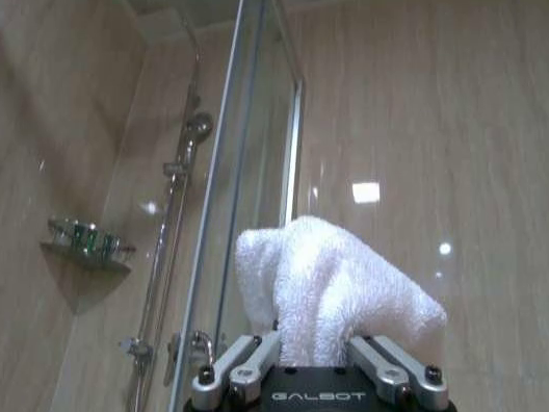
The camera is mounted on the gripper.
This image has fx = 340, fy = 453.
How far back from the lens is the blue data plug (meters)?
Can't see any blue data plug
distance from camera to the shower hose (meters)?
Approx. 1.30m
